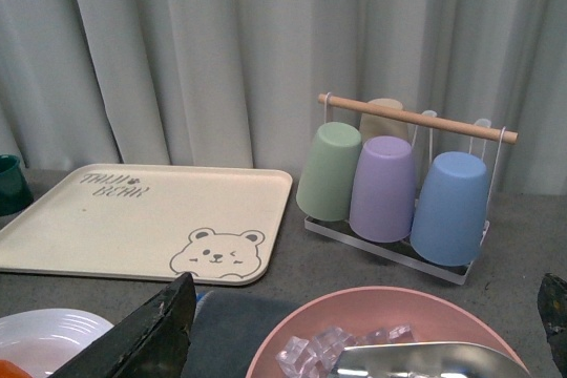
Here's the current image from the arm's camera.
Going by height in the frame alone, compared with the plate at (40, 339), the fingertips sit higher.
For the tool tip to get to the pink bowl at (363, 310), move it 26 millimeters right, 202 millimeters down and 186 millimeters forward.
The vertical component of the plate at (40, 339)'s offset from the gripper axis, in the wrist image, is 269 millimeters down.
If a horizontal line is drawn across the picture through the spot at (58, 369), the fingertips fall above it.
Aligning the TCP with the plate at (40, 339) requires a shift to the left.
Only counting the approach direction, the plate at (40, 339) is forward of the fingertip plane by 208 millimeters.
